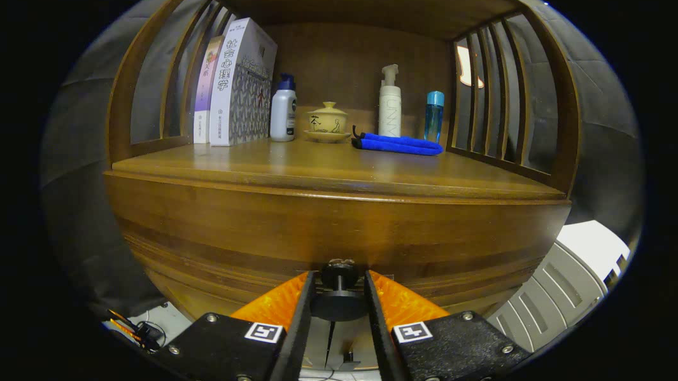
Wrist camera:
[request] Report the depth value at point (403,312). Round it.
[reply] 3 inches or so.
[request] Determine whether the tall pump bottle at (389,106) is positioned at a distance of less than 7 inches from the camera.
[reply] No.
[request] What's the depth of the small blue bottle at (433,116) in this frame? Round it.
[reply] Close to 14 inches.
[request] I'd like the distance from the camera to point (471,159). Round it.
[reply] That's 13 inches.
[request] What is the Euclidean distance between the small blue bottle at (433,116) and the yellow lidded cup at (327,122)? Round it.
[reply] Close to 8 inches.
[request] So how far away from us is the white bottle at (284,109) in this picture? Round it.
[reply] Depth: 12 inches.
